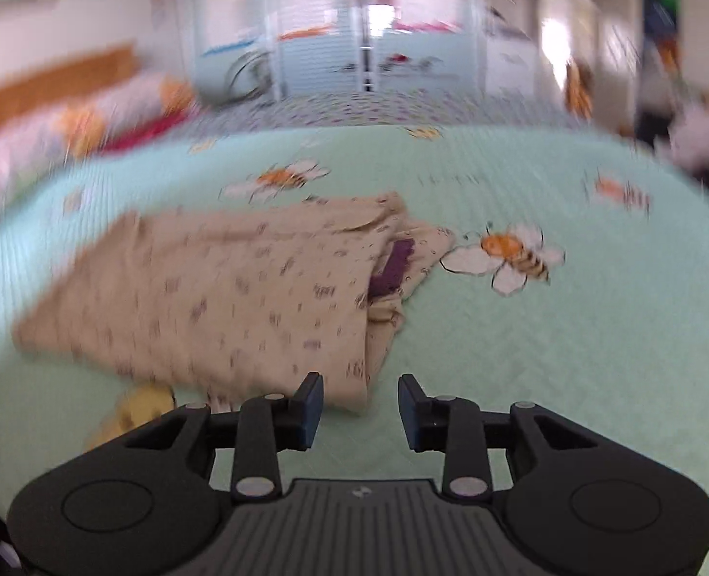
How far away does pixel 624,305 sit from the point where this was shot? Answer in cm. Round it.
27 centimeters
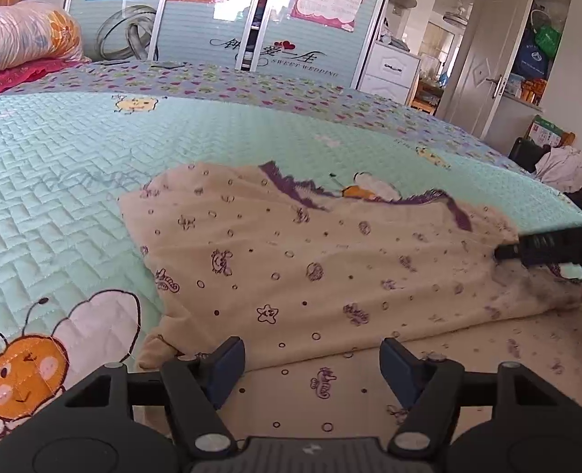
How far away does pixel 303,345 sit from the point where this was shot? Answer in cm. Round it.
16 centimeters
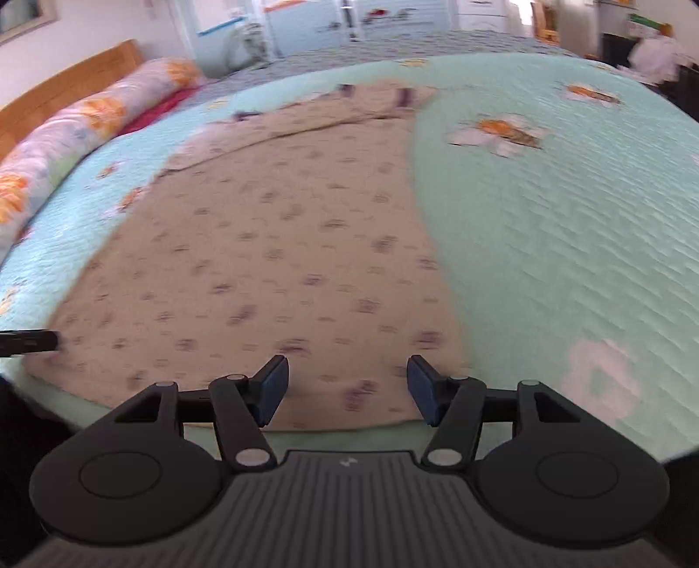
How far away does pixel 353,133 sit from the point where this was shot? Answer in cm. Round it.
37 centimeters
